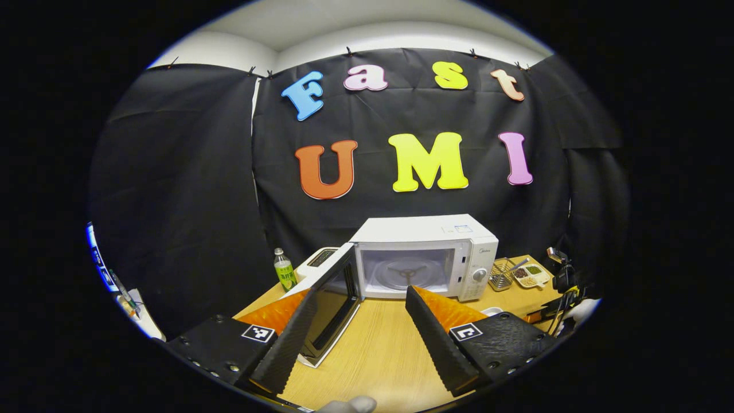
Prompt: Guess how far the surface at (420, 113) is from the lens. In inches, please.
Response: 28.1

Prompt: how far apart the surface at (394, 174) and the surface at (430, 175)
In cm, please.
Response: 15.6

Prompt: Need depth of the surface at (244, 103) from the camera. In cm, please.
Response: 68.4

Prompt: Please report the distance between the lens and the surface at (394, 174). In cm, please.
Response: 77.0

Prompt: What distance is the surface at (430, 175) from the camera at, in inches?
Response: 29.3

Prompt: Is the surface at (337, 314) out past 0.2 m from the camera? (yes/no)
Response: Yes.

